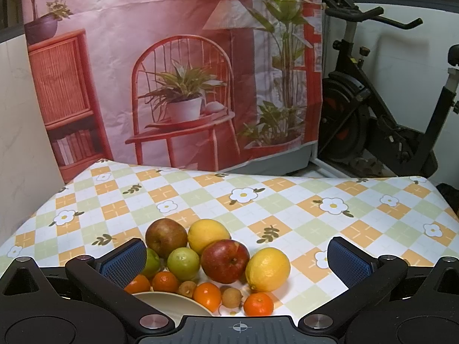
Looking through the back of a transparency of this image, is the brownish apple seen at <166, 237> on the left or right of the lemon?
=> right
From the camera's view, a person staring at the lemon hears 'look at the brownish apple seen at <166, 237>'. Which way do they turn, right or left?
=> left
